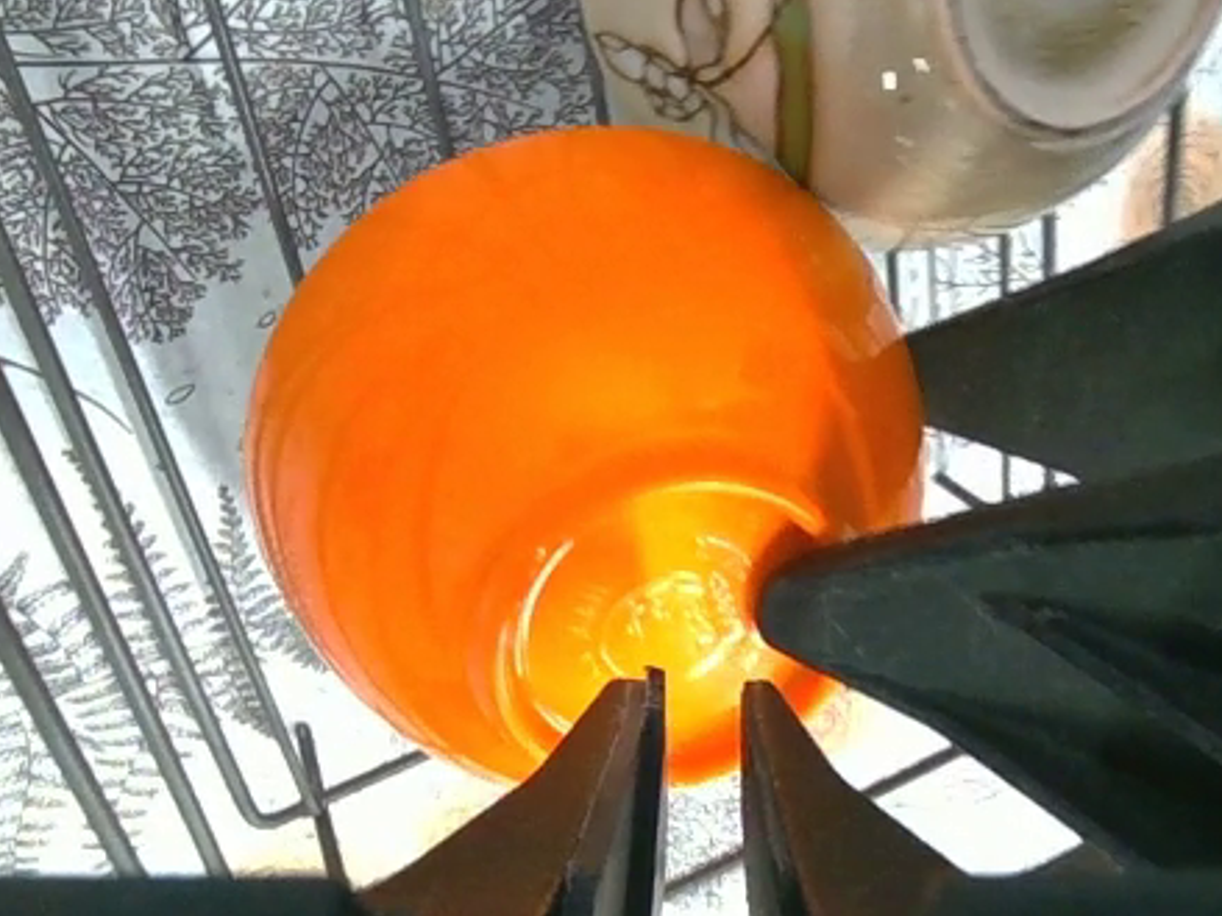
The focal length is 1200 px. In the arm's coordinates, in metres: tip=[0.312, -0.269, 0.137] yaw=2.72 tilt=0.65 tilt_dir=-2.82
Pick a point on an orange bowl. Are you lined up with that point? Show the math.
Orange bowl: pixel (588, 399)
Where the gripper would land if lowered straight down: (629, 623)
Gap right in the image ~ -0.002 m
Gap up in the image ~ 0.031 m
Image right, in the arm's axes = (cos(yaw), sin(yaw)) = (cos(2.72), sin(2.72)) = (-0.912, 0.409)
Image up, in the arm's axes = (-sin(yaw), cos(yaw)) = (-0.409, -0.912)
Move = gap right * image right + gap up * image up = -0.002 * (-0.912, 0.409) + 0.031 * (-0.409, -0.912) = (-0.011, -0.029) m
New position = tip + move = (0.312, -0.269) + (-0.011, -0.029) = (0.301, -0.298) m
Distance to move = sqrt((-0.011)**2 + (-0.029)**2) = 0.031 m
Lined up (within 0.02 m)? 0.031 >= 0.02, so no
